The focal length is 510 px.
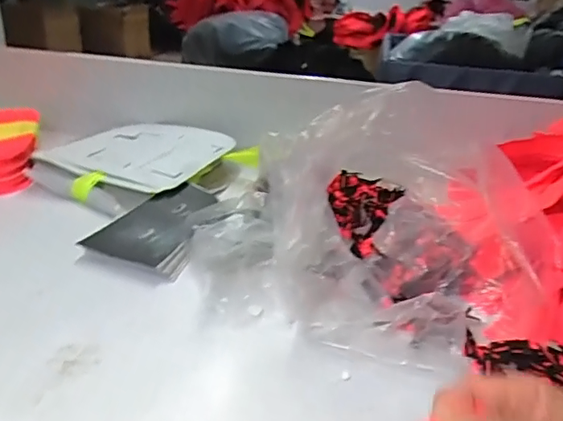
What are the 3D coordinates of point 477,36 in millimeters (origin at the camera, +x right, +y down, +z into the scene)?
(926, -823, 2398)

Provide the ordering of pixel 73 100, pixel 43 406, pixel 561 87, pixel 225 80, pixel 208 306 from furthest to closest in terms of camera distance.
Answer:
pixel 561 87 → pixel 73 100 → pixel 225 80 → pixel 208 306 → pixel 43 406

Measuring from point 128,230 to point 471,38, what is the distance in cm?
214.1

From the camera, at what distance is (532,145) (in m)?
0.958

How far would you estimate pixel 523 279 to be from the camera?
71.8 centimetres

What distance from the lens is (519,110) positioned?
3.230 feet

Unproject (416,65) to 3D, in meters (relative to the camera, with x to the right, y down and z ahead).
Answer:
(0.704, -0.759, 2.653)

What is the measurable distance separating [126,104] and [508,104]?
2.823 ft

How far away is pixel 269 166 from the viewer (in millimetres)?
786

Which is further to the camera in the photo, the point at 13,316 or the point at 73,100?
the point at 73,100

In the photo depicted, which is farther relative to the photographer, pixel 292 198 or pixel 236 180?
pixel 236 180

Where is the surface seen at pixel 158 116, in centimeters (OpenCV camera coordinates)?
(-30.7, -23.5, 126.0)

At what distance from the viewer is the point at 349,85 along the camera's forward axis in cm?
109.4

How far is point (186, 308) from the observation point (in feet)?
2.190

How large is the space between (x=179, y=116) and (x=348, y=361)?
0.836 m

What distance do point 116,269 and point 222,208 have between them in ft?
0.686

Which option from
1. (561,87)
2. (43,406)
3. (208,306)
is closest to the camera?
(43,406)

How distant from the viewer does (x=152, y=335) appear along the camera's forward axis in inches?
24.59

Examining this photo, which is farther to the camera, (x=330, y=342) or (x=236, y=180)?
(x=236, y=180)

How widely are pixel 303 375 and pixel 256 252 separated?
20.8 centimetres

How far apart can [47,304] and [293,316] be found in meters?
0.333

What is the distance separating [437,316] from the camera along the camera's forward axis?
0.634 metres

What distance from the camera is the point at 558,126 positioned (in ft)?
3.146
